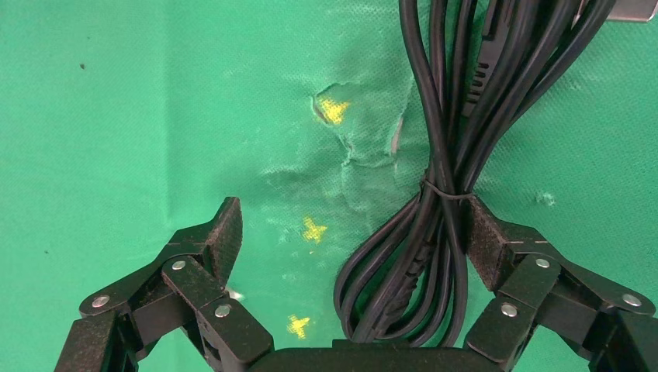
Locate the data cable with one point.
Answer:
[435,194]

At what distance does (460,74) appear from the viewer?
0.12m

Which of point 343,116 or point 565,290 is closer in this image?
point 565,290

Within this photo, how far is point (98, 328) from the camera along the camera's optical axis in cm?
8.1

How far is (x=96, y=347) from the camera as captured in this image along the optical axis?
0.08 metres

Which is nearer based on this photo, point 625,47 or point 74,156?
point 625,47

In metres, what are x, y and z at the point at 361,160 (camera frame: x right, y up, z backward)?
(0.016, 0.011, -0.146)

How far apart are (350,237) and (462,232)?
51 millimetres

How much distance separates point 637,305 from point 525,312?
32mm

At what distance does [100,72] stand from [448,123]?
0.516ft

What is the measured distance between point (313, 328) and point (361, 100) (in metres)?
0.13

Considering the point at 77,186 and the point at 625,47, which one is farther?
the point at 77,186

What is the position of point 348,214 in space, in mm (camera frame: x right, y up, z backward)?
(11, -14, -158)

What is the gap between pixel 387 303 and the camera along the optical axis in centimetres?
15.1

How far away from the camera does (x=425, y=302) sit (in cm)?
15.4

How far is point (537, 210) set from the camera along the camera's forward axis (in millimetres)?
144

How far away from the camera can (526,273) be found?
0.10 meters

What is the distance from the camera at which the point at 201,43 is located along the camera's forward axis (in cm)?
14.3
